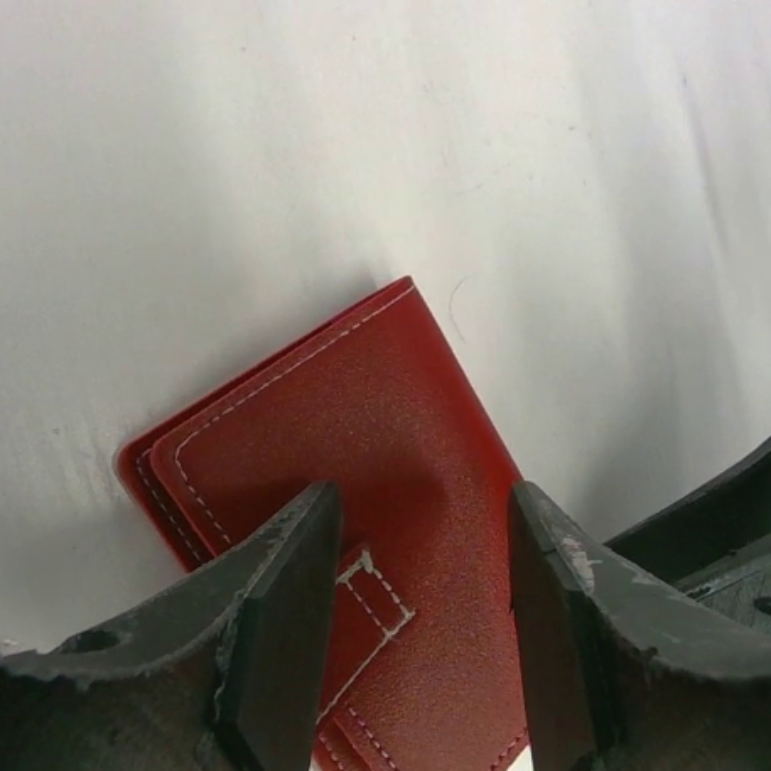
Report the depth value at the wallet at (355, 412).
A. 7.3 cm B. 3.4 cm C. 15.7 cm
C
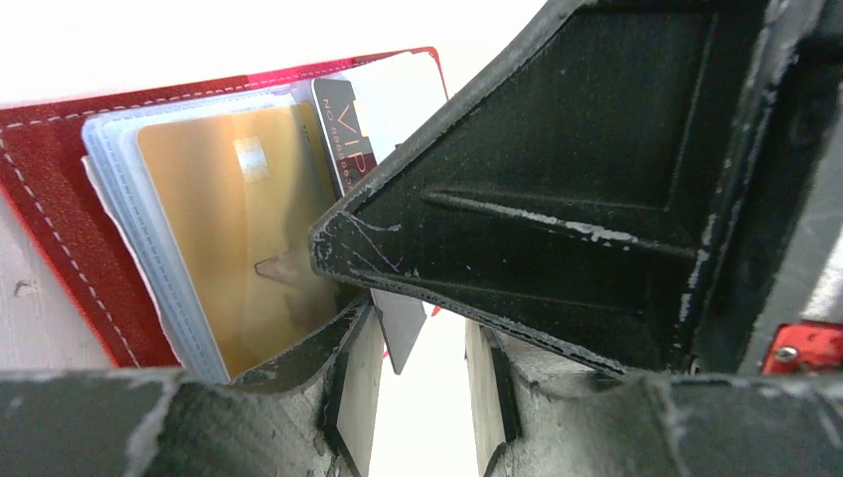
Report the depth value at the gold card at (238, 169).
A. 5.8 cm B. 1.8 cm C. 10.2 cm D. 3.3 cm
C
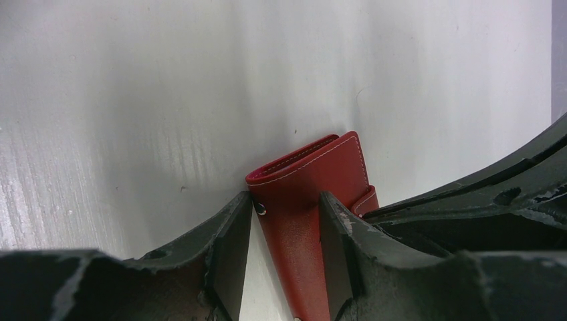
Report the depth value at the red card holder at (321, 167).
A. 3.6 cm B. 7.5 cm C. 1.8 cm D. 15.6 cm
D
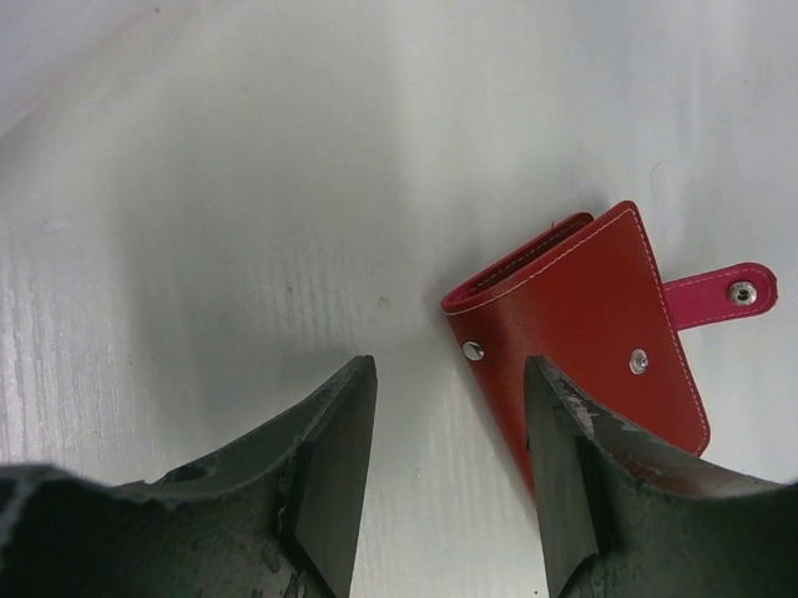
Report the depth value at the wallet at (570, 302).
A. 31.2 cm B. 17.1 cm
B
